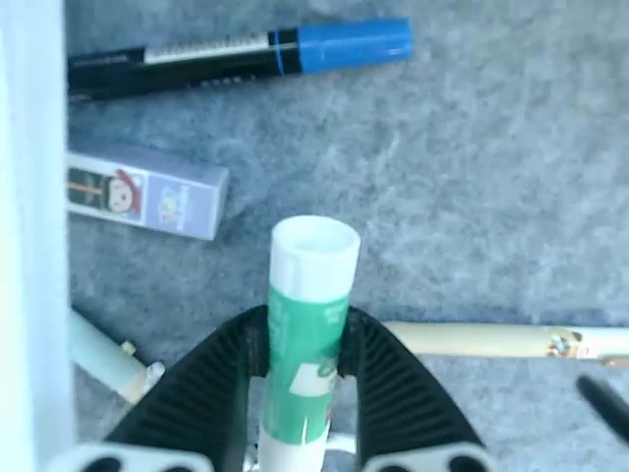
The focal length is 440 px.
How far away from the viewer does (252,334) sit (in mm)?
115

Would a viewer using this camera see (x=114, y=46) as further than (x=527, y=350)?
No

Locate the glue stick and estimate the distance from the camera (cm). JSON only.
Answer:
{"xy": [307, 316], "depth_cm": 10.9}

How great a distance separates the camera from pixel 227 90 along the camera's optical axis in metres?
0.112

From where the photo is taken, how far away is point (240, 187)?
0.125 m

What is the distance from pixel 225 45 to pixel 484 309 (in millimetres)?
110

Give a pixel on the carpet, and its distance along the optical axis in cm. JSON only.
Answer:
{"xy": [473, 198], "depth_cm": 12.6}

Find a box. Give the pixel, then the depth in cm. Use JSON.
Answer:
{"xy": [147, 191], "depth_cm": 11.1}

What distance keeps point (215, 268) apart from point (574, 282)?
11.3cm

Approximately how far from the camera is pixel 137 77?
102 mm

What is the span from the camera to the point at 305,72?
0.105 m

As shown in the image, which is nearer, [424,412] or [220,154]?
[424,412]

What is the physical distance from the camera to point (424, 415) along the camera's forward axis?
8.8 cm

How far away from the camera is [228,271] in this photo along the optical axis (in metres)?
0.139

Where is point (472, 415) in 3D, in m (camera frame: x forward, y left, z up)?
(0.174, -0.057, -0.070)

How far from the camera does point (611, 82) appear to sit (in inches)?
4.33

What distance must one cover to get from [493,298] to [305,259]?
7.4cm

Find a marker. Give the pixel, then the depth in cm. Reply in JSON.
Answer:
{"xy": [245, 54], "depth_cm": 10.1}

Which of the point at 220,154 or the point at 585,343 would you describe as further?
the point at 585,343

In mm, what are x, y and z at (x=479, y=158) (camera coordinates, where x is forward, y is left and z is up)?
(120, -41, 21)

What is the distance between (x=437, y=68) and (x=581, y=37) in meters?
0.034

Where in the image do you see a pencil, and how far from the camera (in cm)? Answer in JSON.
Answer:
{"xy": [473, 342], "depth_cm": 14.6}
